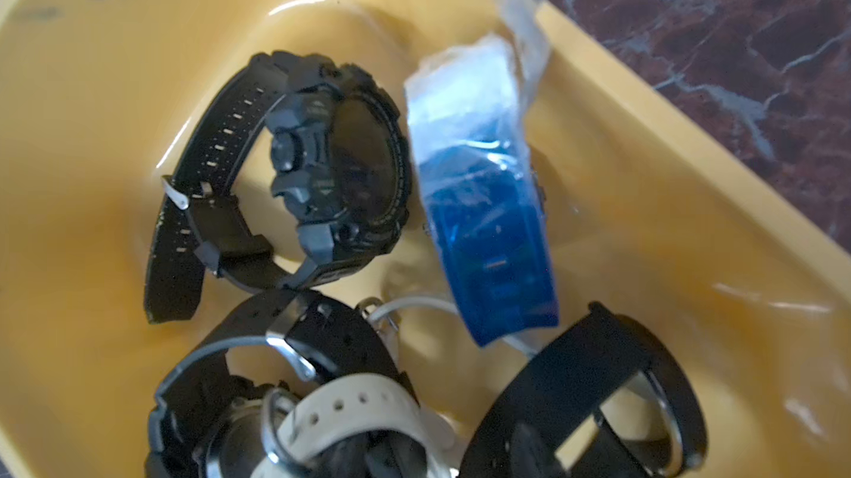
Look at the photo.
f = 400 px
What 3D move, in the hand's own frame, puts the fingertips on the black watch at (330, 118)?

0.028m left, 0.061m up, 0.041m forward

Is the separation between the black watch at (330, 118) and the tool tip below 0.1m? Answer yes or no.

yes

